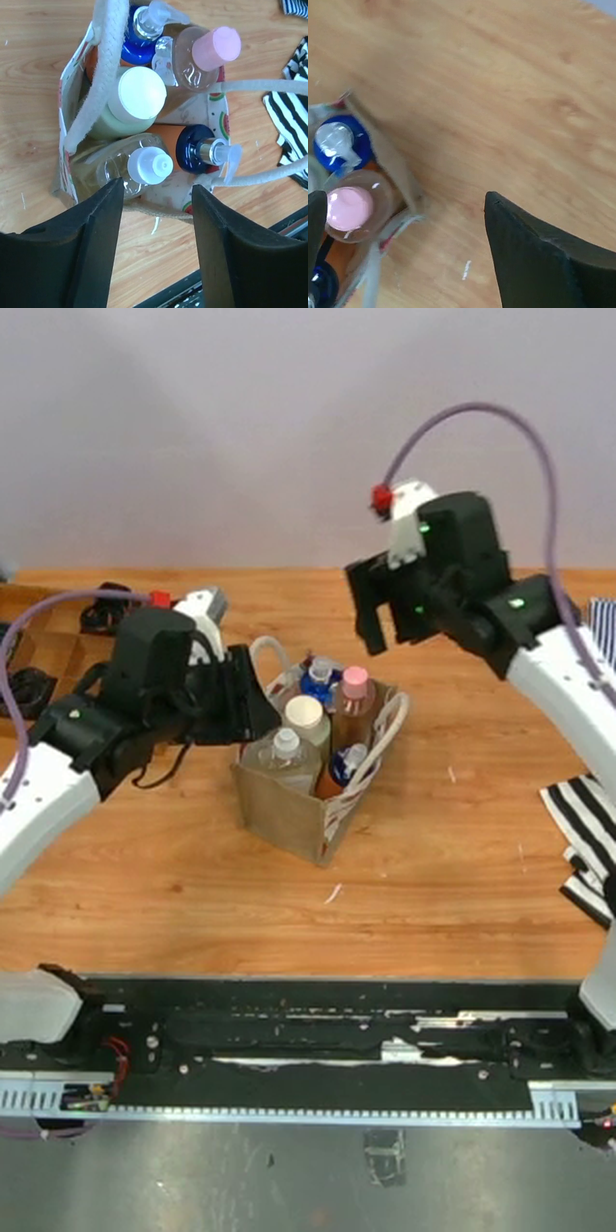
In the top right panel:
How far is the pink cap at 349,208 from my fingertips?
a: 15.1 centimeters b: 7.8 centimeters
Answer: b
